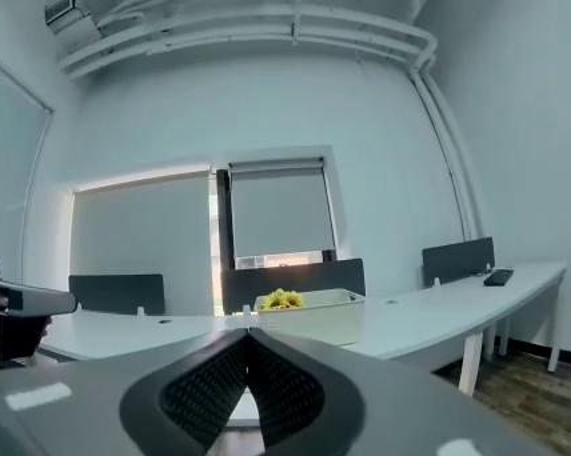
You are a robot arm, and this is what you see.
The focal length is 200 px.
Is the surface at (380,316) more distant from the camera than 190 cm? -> No.
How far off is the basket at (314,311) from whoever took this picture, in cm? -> 58.3
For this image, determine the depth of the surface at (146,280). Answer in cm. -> 97.0
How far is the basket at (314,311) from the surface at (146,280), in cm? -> 96.6
